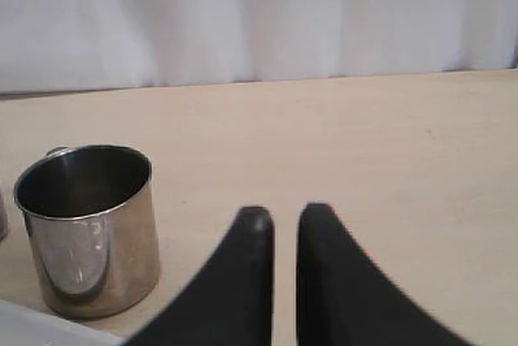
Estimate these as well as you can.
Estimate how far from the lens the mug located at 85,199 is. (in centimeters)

44.2 centimeters.

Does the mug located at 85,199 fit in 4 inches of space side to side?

Yes.

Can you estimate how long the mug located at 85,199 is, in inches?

4.3 inches.

